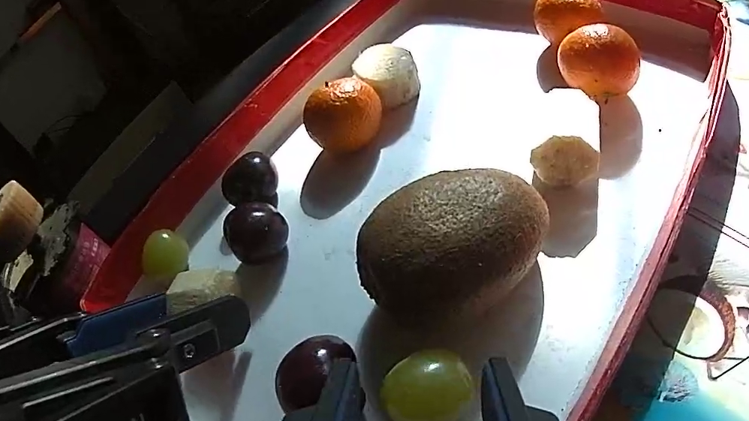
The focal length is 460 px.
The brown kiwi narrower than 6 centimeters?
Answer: Yes
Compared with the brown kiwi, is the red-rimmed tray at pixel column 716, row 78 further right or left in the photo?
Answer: right
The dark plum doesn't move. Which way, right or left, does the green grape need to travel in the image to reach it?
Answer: left
